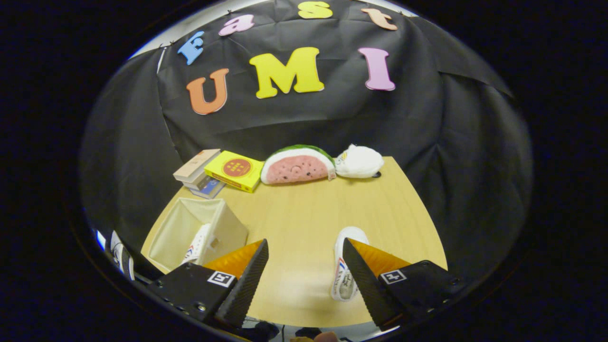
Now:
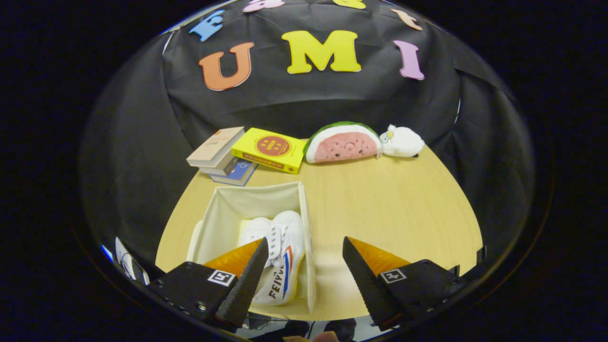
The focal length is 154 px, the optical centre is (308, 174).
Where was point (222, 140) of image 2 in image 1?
[201, 160]
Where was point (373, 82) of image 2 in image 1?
[337, 99]
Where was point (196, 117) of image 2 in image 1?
[187, 136]
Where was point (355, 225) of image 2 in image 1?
[281, 241]
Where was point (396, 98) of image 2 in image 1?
[365, 113]
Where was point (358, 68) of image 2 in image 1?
[321, 87]
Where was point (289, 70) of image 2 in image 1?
[258, 95]
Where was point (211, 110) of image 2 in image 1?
[198, 132]
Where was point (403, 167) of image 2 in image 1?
[357, 188]
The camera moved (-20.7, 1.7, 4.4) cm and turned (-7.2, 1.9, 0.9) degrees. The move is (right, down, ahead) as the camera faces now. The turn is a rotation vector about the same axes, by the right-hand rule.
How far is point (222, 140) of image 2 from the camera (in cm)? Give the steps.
Same point in image 1: (201, 160)
Lens distortion: too large to triangulate
Depth by eye ≈ 56.9 cm
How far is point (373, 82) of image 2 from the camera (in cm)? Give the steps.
Same point in image 1: (337, 99)
Lens distortion: too large to triangulate
Depth by eye ≈ 58.3 cm
